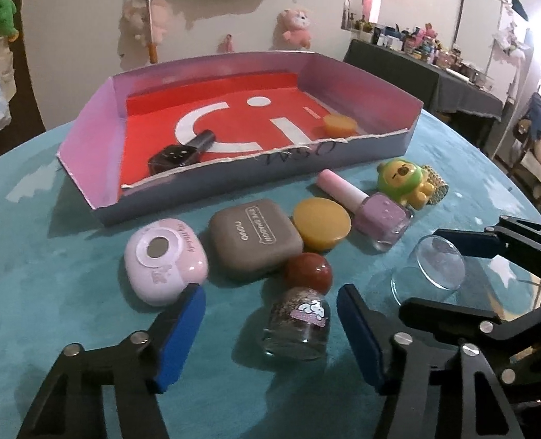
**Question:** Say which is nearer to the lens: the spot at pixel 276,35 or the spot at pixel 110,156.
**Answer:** The spot at pixel 110,156.

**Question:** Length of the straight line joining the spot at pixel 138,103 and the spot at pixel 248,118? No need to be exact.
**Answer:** 15 cm.

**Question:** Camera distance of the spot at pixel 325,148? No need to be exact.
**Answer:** 18 cm.

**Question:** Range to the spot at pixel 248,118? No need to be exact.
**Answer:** 28 cm.

